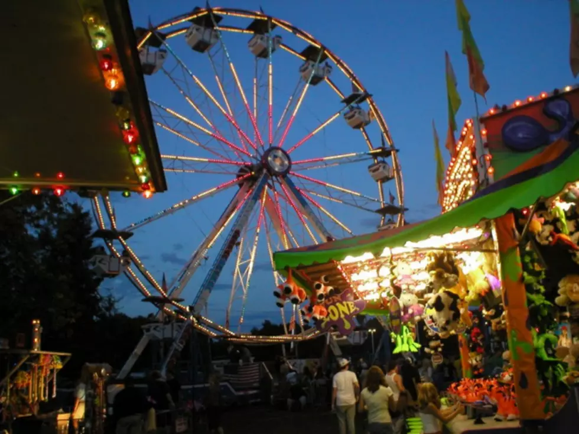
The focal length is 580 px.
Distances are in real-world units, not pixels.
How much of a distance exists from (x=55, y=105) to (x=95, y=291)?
67.2ft

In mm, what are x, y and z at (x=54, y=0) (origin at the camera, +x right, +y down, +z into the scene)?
(-1464, -1346, 3609)

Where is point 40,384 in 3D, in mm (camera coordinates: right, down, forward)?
(-4154, 2784, 9656)

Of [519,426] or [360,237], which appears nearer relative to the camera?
[519,426]

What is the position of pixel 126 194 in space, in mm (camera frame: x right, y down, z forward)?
(-1872, -255, 6656)

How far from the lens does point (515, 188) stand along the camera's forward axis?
531 cm

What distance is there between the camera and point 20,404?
884 centimetres

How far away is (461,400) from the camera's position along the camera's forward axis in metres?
7.73

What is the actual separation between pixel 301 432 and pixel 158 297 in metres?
7.21

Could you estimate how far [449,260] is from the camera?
8.19 metres

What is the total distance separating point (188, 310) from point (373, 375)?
11152 millimetres

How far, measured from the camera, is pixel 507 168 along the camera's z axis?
22.9 feet

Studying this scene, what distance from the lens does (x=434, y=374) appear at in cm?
1123

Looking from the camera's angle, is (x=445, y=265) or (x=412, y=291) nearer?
(x=445, y=265)

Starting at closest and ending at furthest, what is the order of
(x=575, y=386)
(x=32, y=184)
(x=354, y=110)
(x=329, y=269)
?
1. (x=575, y=386)
2. (x=32, y=184)
3. (x=329, y=269)
4. (x=354, y=110)

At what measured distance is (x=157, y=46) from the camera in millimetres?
17203

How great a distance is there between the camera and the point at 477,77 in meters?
8.30

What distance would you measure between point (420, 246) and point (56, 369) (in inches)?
284

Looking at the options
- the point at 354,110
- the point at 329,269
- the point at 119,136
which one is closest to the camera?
the point at 119,136

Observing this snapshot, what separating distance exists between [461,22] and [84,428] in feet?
27.4

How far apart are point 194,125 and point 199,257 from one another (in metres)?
3.91

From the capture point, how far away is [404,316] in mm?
8914

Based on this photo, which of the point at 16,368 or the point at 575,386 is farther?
the point at 16,368
